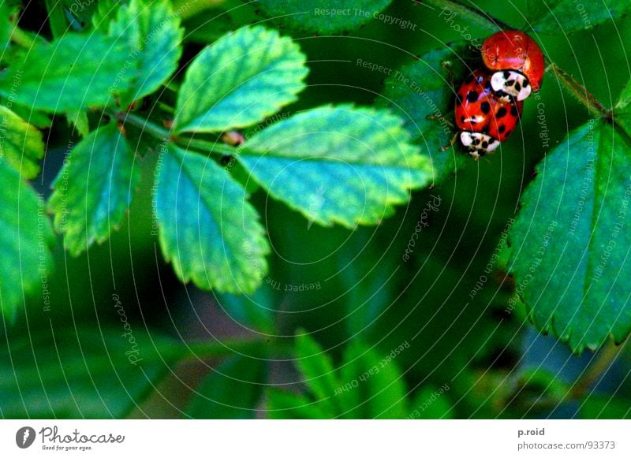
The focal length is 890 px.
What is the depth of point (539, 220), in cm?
7.4
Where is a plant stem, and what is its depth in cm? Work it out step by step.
Location: (169, 135)
Opposite edges: (105, 112), (233, 154)
Apparent size = sqrt((233 - 105)^2 + (154 - 112)^2) = 135 px
Actual size: about 1.1 cm
Depth = focal length * actual size / apparent size = 890 * 1.1 / 135 = 7.3 cm
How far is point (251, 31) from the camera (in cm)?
7.2
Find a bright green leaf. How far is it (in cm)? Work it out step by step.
Location: (337, 164)
Opposite edges: (238, 156), (431, 172)
Apparent size = sqrt((431 - 238)^2 + (172 - 156)^2) = 194 px
Actual size: about 1.6 cm
Depth = focal length * actual size / apparent size = 890 * 1.6 / 194 = 7.3 cm
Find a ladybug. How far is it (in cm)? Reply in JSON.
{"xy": [483, 114], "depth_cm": 7.2}
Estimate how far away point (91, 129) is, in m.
0.071
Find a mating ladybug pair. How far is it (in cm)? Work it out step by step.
Location: (498, 90)
Opposite edges: (469, 153), (524, 33)
Apparent size = sqrt((524 - 469)^2 + (153 - 33)^2) = 132 px
Actual size: about 1.1 cm
Depth = focal length * actual size / apparent size = 890 * 1.1 / 132 = 7.4 cm
